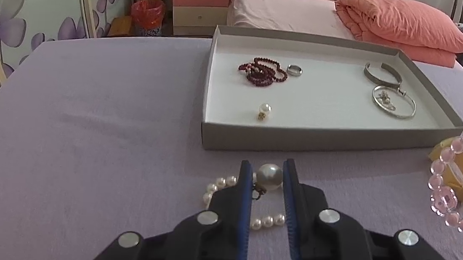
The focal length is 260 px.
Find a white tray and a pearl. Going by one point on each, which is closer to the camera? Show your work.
White tray: pixel (323, 108), depth ≈ 30.6 cm
Pearl: pixel (270, 175), depth ≈ 12.2 cm
Depths: 12.2 < 30.6
Answer: pearl
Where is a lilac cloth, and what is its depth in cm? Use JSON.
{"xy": [85, 150], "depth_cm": 20.6}
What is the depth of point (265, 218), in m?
0.18
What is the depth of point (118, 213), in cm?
16.9
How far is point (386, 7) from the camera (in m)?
1.14
